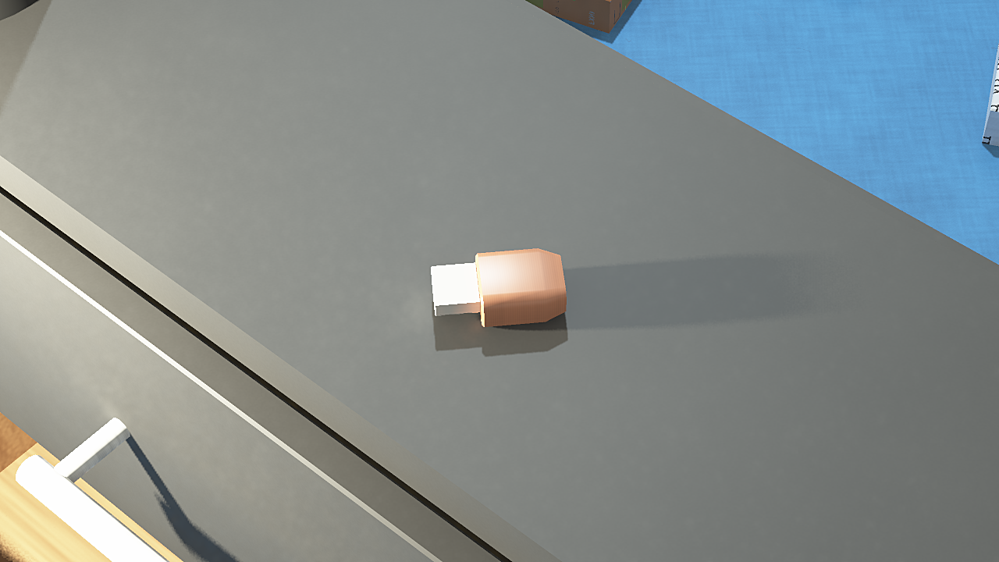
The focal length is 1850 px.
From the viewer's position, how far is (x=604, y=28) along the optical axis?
1066 mm

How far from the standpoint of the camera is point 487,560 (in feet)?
1.59

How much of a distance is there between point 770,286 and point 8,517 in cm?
44.7

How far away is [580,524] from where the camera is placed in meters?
0.47

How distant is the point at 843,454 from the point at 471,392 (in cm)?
10.0

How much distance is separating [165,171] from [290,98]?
4.7cm

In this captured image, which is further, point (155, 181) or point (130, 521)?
point (130, 521)

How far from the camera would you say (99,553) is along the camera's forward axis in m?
0.82

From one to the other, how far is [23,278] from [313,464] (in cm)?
12.8

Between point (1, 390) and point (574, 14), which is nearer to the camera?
point (1, 390)

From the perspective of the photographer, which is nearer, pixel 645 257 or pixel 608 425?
pixel 608 425

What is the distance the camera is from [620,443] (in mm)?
485

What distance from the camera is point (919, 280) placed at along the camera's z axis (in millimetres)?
520

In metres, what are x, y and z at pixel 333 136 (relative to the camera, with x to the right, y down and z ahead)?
(-0.050, -0.044, 0.561)

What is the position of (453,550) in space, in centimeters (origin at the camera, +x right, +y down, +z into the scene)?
(-1.2, 7.1, 48.8)

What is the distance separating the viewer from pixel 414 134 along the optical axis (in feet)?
1.84

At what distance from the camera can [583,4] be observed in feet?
3.48
